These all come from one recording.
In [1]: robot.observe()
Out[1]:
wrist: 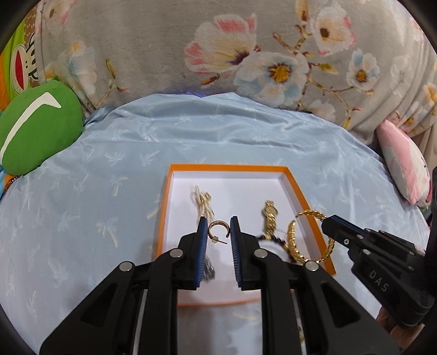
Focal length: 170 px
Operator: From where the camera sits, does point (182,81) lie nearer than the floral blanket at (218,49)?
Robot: No.
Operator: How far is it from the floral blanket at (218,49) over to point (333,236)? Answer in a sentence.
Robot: A string stretched from the floral blanket at (218,49) to point (333,236) would measure 445 millimeters.
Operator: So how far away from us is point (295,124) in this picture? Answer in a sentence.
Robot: In camera coordinates, point (295,124) has a depth of 416 millimeters.
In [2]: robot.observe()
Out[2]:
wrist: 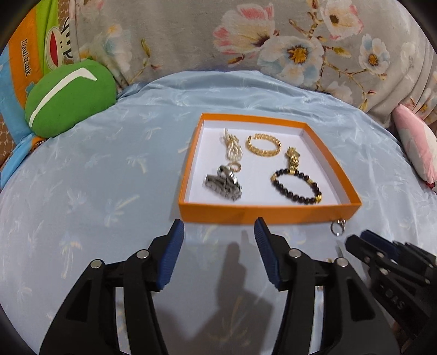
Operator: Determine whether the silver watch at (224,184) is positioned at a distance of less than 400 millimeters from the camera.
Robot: Yes.
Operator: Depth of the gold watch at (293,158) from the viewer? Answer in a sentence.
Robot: The distance between the lens and the gold watch at (293,158) is 237 millimeters.
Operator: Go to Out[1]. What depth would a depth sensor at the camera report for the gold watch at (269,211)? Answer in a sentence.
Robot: The estimated depth of the gold watch at (269,211) from the camera is 243 millimeters.
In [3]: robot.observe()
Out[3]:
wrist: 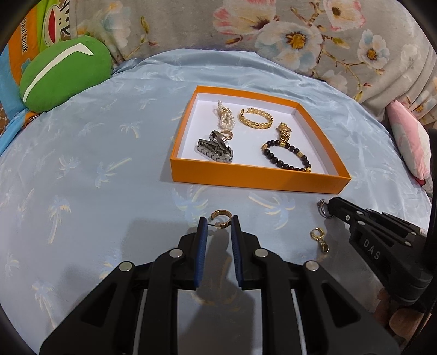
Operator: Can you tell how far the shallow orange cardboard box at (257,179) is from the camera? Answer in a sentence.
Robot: The estimated depth of the shallow orange cardboard box at (257,179) from the camera is 160 millimeters.
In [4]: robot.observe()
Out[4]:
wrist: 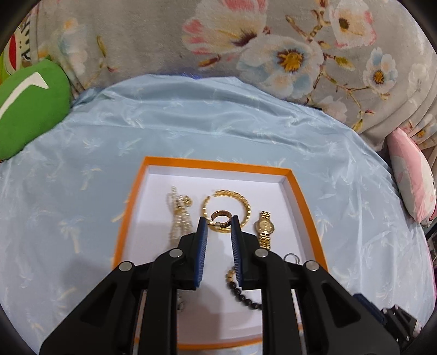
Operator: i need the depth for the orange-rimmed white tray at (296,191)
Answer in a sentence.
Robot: The estimated depth of the orange-rimmed white tray at (296,191) from the camera is 213 millimeters.
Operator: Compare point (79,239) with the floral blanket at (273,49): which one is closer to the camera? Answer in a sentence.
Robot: Of point (79,239) and the floral blanket at (273,49), the shallower in depth is point (79,239).
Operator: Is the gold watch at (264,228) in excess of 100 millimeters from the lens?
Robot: Yes.
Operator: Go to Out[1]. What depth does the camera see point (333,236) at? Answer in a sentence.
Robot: Looking through the camera, point (333,236) is about 127 millimeters away.
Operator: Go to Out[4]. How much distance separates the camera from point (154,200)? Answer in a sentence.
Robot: Point (154,200) is at a depth of 195 millimeters.
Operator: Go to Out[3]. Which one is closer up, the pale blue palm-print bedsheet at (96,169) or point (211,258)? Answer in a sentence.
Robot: Of the two, the pale blue palm-print bedsheet at (96,169) and point (211,258), the one nearest the camera is point (211,258).
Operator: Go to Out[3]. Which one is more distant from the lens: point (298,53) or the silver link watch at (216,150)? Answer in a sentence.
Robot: Of point (298,53) and the silver link watch at (216,150), the one sitting further away is point (298,53).
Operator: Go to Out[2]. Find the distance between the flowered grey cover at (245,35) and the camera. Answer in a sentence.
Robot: From where the picture was taken, the flowered grey cover at (245,35) is about 352 millimeters away.
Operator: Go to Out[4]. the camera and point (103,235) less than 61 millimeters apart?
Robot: No.
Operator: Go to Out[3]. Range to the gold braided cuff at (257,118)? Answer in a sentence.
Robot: The estimated depth of the gold braided cuff at (257,118) from the camera is 275 millimeters.
